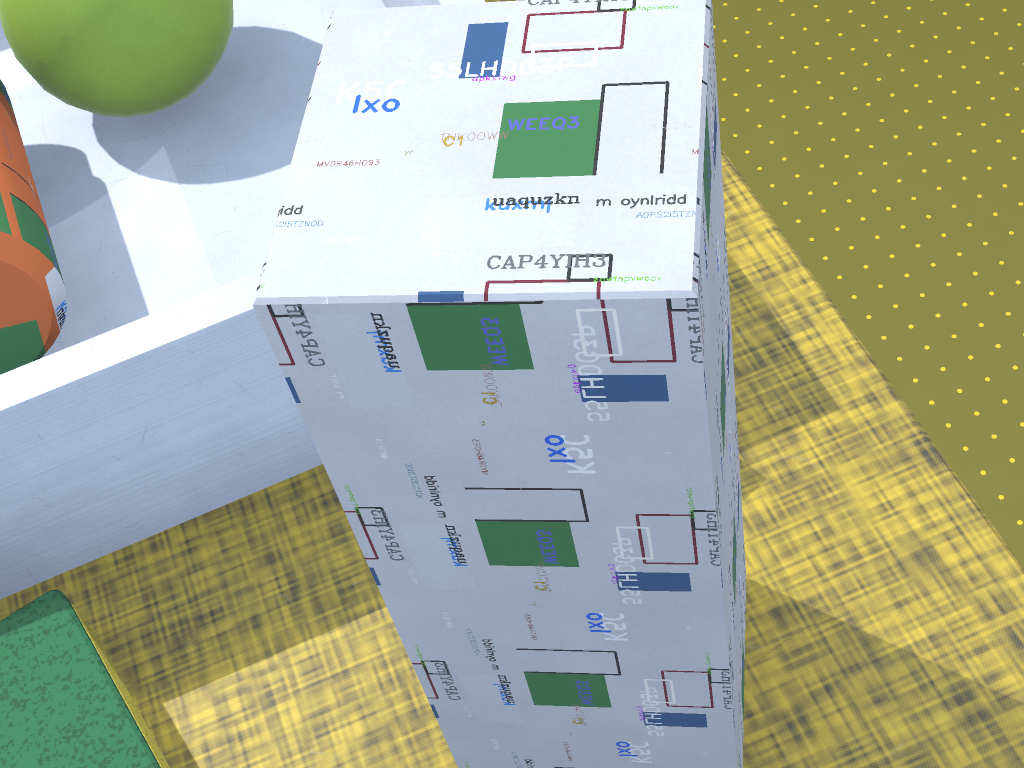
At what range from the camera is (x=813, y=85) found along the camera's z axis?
142.2cm

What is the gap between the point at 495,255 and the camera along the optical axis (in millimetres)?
232

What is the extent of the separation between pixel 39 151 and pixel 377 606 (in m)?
0.250

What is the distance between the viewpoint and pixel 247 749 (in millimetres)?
413

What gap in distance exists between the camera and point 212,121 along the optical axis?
22.42 inches

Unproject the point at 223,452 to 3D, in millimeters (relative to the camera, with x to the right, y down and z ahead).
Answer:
(-85, 20, 447)

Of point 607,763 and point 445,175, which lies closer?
point 445,175

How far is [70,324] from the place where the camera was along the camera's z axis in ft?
1.695

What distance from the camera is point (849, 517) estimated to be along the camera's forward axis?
0.429 meters

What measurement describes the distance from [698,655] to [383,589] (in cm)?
6.6

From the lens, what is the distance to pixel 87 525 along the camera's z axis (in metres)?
0.447

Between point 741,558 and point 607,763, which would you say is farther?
point 741,558

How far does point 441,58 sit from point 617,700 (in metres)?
0.149

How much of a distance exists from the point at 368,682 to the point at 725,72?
112.6 centimetres

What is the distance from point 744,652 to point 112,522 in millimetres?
189

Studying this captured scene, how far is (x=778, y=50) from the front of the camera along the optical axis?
1.458m

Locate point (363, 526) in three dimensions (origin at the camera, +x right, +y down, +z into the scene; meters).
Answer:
(-0.028, 0.027, 0.285)

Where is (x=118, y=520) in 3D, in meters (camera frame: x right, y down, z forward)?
(-0.117, 0.041, 0.451)

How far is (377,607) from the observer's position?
1.425 feet

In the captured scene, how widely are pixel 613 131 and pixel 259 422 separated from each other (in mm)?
224

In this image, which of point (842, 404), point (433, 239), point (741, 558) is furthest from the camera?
point (842, 404)

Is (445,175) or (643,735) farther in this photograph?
(643,735)

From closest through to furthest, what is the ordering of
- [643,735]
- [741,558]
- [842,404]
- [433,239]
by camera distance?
[433,239], [643,735], [741,558], [842,404]
